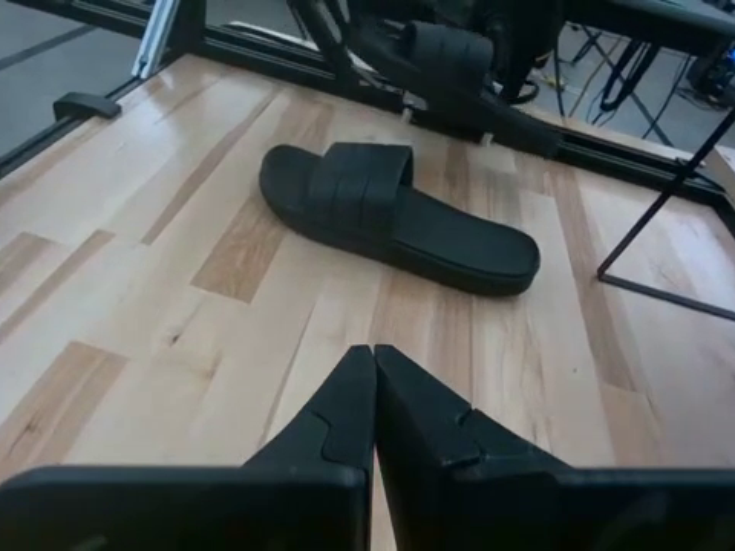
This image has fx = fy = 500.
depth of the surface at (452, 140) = 653 millimetres.
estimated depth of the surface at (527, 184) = 610 millimetres.
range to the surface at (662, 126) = 3539 millimetres.
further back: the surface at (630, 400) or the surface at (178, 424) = The surface at (630, 400).
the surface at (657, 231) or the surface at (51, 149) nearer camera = The surface at (51, 149).
